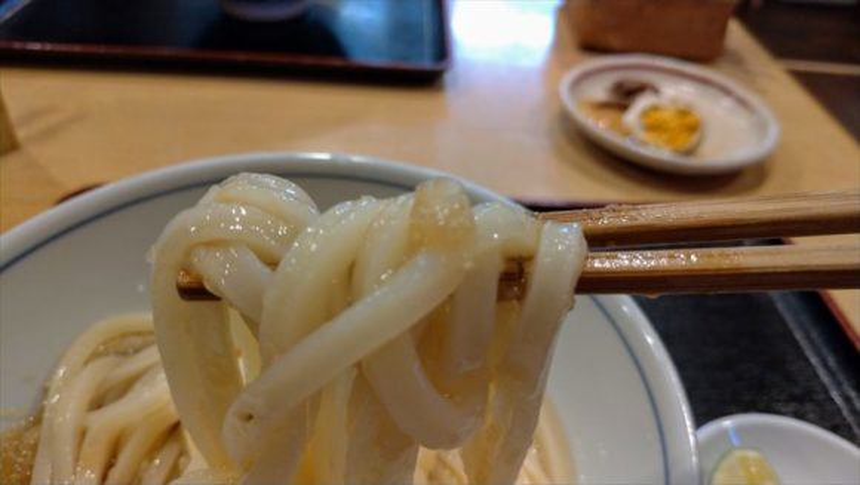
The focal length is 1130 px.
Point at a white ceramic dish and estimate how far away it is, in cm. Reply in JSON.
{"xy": [696, 88], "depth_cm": 66.7}
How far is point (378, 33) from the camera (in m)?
0.672
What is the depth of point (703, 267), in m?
0.367
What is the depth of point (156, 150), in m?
0.570
